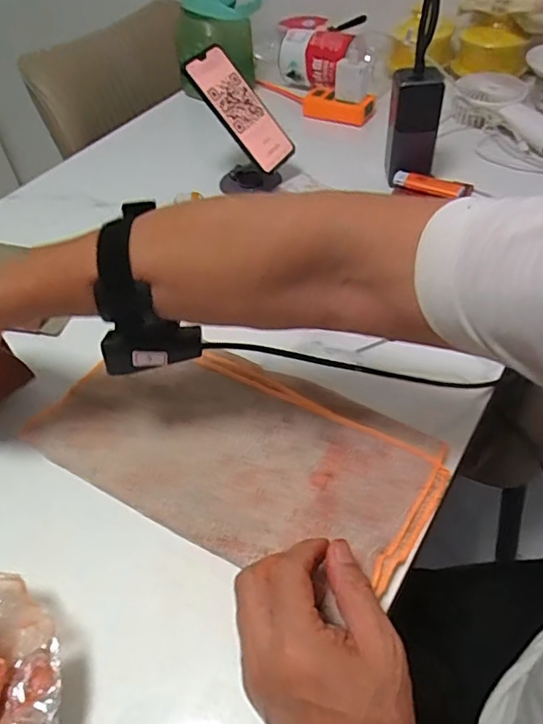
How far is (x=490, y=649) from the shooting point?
0.53 m

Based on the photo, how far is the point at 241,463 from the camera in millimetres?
429

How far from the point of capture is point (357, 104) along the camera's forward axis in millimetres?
785

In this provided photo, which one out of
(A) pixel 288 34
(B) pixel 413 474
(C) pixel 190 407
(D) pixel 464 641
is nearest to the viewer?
(B) pixel 413 474

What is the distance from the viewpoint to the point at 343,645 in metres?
0.29

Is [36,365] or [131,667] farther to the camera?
[36,365]

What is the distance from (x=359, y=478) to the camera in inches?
16.24

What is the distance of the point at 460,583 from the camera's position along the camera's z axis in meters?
0.58

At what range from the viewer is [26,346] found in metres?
0.51

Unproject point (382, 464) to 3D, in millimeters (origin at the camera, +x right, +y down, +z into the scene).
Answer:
(87, 80, 416)

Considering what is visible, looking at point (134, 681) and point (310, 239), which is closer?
point (310, 239)

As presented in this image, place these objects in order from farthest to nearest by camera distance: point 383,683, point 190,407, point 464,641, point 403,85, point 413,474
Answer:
point 403,85
point 464,641
point 190,407
point 413,474
point 383,683

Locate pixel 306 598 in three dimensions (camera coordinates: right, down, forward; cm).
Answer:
(1.9, 13.1, 29.3)

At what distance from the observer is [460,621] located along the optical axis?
55.3cm

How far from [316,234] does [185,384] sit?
9.24 inches

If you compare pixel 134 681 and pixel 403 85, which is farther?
pixel 403 85

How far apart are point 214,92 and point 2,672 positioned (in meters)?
0.60

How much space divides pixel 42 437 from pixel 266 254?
278mm

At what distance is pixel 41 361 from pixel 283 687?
370 millimetres

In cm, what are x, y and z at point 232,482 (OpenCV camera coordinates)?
(-3.0, 9.5, 41.8)

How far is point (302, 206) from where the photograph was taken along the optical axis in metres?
0.30

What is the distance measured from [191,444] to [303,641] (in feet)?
0.67

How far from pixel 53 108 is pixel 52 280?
0.69 metres
